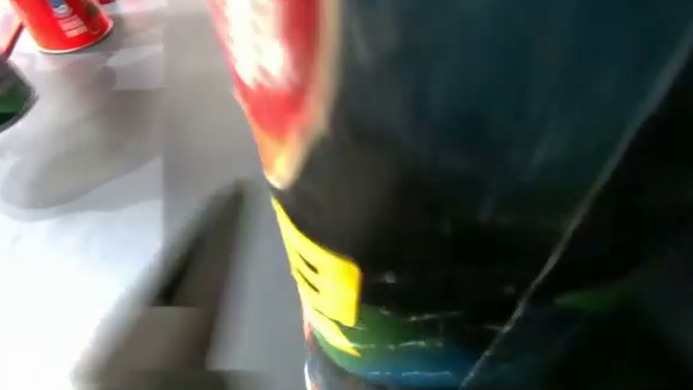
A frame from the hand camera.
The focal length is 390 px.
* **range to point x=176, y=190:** 9.8 inches.
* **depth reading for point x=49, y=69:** 13.4 inches.
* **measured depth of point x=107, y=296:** 8.2 inches.
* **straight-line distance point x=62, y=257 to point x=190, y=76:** 6.7 inches.
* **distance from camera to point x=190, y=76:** 12.7 inches.
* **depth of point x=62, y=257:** 8.8 inches.
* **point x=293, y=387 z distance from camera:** 6.9 inches.
